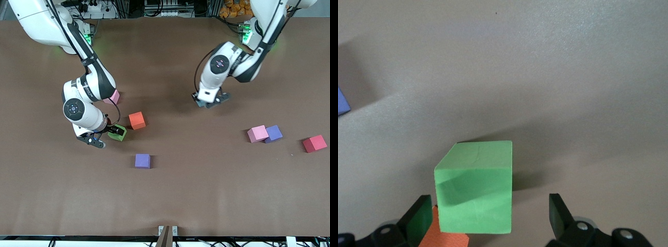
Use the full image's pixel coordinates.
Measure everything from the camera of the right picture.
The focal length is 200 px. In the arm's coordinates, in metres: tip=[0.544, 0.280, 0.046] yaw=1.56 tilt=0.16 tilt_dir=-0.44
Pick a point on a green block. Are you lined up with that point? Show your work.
Green block: pixel (474, 193)
Spot straight below the gripper: (491, 196)
Error right in the image ~ -0.009 m
Error up in the image ~ 0.016 m
Image right, in the arm's axes = (cos(yaw), sin(yaw)) = (cos(1.56), sin(1.56)) = (0.011, 1.000)
Image up, in the arm's axes = (-sin(yaw), cos(yaw)) = (-1.000, 0.011)
Move = error right * image right + error up * image up = -0.009 * (0.011, 1.000) + 0.016 * (-1.000, 0.011) = (-0.016, -0.009) m
Goal = tip + move = (0.544, 0.280) + (-0.016, -0.009) = (0.528, 0.271) m
Distance to move = sqrt((-0.016)**2 + (-0.009)**2) = 0.018 m
Lined up (within 0.02 m)? 0.018 < 0.02, so yes
